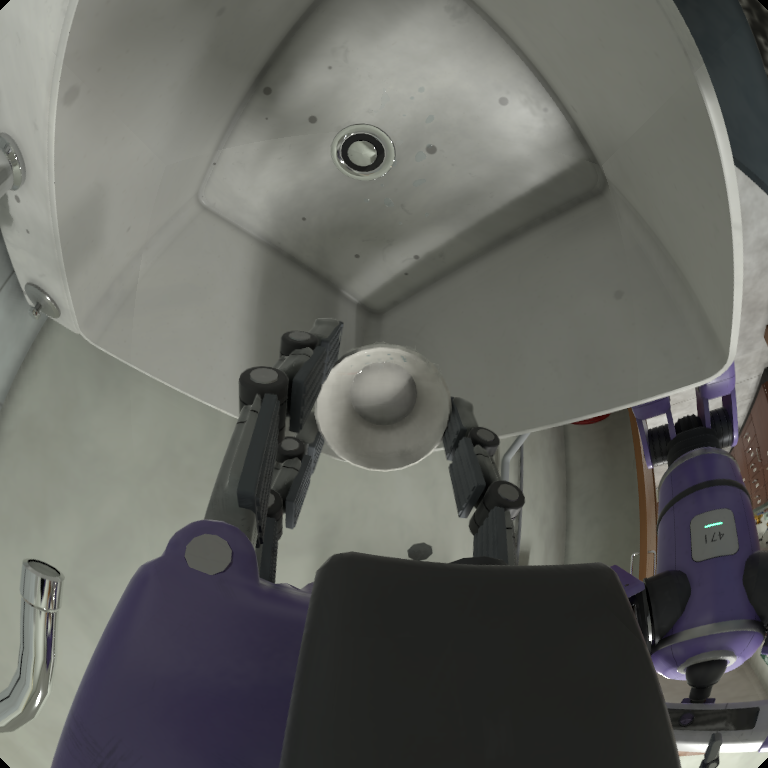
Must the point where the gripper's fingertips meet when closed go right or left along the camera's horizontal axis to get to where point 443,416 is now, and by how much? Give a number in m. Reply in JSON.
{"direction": "right", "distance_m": 0.028}

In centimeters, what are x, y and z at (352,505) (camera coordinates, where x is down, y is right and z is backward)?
(25.9, -6.7, -65.4)

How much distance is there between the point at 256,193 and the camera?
435 millimetres

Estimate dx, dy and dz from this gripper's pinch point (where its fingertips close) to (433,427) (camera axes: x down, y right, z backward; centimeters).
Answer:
(0.5, 2.4, -1.3)

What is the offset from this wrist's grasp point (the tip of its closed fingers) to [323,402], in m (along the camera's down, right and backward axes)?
(-0.008, -0.032, -0.005)

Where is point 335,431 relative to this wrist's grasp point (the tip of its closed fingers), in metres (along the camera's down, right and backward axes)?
(0.008, -0.027, -0.014)

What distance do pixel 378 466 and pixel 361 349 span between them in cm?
6.3

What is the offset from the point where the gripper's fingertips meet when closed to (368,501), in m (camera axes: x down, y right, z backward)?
(0.243, -0.036, -0.531)

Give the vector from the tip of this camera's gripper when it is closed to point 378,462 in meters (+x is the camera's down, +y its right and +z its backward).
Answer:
(0.024, -0.005, -0.015)

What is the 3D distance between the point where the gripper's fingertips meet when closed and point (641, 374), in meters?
0.259

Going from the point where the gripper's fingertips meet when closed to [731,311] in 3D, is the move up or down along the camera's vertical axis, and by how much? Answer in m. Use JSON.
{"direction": "up", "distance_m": 0.066}

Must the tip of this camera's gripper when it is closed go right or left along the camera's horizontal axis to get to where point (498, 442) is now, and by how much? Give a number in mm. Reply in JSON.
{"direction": "right", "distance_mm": 49}

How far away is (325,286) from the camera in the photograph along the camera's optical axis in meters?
0.599

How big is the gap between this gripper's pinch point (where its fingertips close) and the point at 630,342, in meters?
0.273

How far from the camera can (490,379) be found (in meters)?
0.386

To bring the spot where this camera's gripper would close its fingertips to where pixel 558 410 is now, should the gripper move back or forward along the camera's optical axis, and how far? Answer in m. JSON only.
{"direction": "forward", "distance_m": 0.147}

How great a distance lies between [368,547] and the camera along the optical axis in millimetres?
647

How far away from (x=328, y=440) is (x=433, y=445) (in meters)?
0.054

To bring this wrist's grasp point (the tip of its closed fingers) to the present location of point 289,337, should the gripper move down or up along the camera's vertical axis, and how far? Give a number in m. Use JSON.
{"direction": "up", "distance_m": 0.035}

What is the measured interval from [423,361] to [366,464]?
62mm
